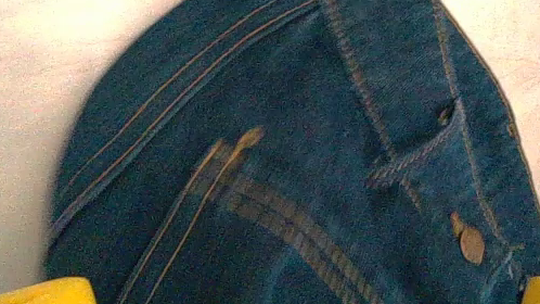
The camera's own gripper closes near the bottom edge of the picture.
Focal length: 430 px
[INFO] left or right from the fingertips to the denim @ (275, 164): Left
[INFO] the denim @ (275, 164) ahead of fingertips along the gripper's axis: 7.1 cm
